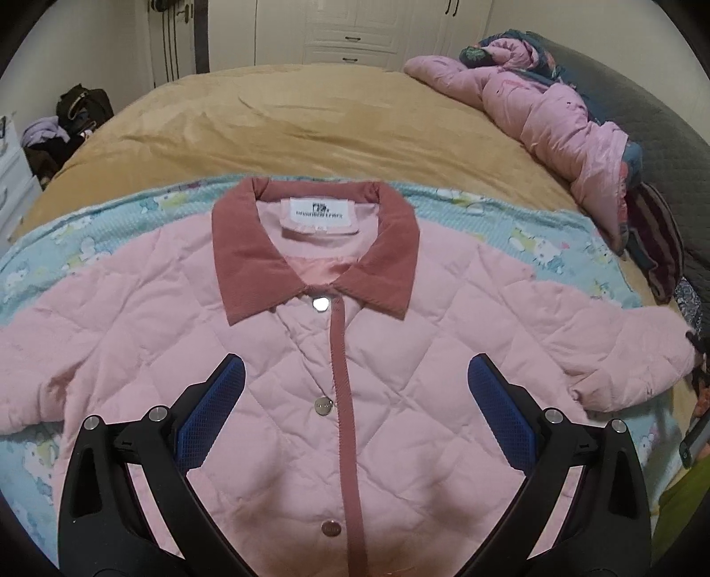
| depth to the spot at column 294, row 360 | 0.210 m |
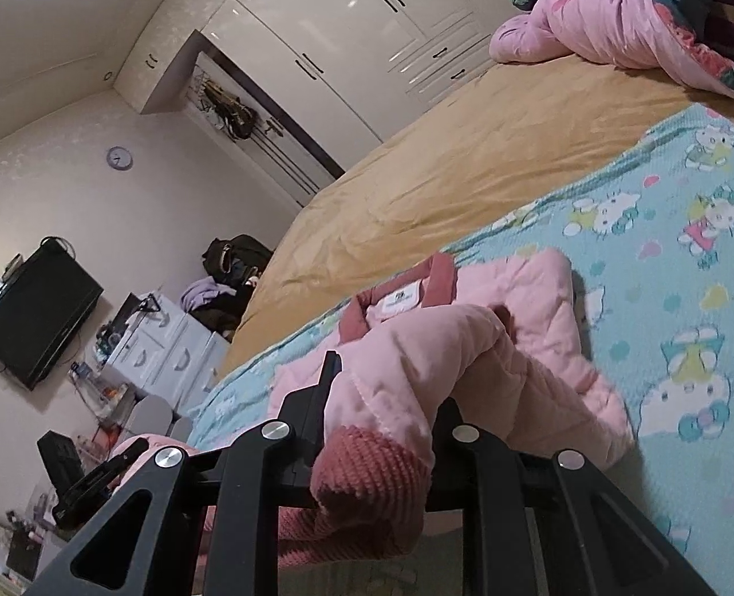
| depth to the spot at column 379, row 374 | 0.085 m |
